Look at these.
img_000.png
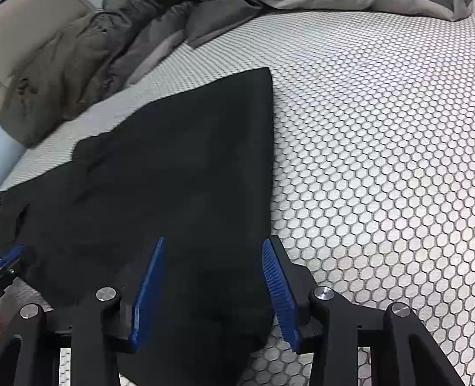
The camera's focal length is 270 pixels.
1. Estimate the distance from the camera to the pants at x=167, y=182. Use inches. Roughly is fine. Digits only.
10
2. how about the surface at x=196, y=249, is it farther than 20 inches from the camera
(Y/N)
N
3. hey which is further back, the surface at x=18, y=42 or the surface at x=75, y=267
surface at x=18, y=42
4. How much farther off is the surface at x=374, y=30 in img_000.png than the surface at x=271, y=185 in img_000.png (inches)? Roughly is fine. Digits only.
4
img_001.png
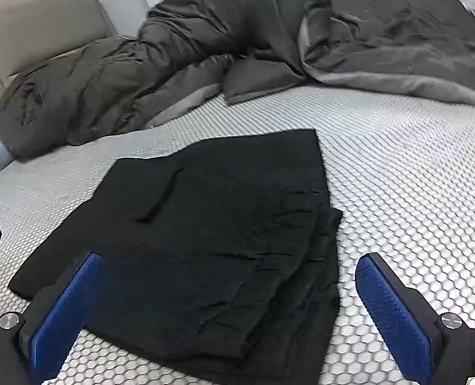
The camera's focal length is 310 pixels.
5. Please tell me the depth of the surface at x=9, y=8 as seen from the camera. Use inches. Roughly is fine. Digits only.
49
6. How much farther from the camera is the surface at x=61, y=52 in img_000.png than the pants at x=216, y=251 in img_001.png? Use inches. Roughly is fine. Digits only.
17
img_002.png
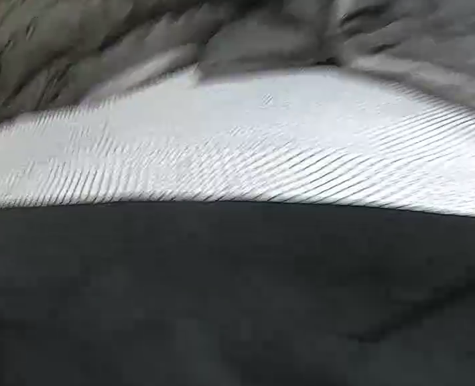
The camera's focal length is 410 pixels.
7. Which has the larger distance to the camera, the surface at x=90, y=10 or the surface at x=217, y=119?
surface at x=90, y=10
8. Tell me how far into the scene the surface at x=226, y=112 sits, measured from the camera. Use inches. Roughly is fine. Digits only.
22
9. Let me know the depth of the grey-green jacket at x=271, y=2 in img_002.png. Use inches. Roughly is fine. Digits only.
27
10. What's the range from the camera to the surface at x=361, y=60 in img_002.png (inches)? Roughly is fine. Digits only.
23
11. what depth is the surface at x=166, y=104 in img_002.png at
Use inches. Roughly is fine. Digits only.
24
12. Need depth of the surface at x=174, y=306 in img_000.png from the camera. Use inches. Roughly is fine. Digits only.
7
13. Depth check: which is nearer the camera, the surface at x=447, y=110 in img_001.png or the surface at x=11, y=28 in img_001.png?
surface at x=447, y=110 in img_001.png
